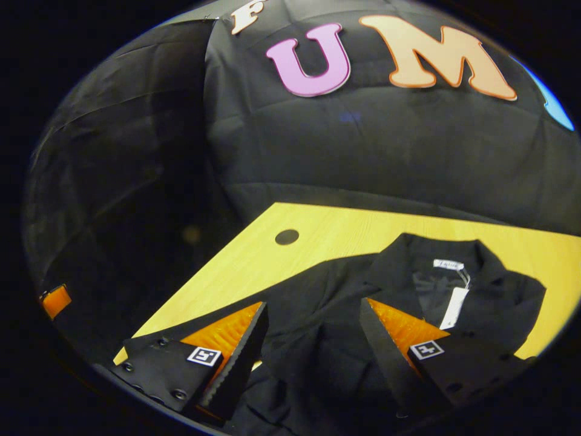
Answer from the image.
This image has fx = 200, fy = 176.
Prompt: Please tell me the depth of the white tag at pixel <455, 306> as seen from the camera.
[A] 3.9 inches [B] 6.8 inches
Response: B

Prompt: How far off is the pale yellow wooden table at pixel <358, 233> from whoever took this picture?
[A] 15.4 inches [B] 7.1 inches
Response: A

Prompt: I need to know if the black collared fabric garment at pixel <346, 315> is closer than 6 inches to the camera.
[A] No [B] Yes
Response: A

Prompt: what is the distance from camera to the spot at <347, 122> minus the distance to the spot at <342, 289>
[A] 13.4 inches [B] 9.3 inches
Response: B

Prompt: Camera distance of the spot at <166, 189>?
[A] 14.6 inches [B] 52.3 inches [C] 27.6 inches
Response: C

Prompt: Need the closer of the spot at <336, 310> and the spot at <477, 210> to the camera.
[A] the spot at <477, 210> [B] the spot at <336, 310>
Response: B

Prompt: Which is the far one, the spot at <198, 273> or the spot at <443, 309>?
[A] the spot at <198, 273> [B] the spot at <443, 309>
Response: A

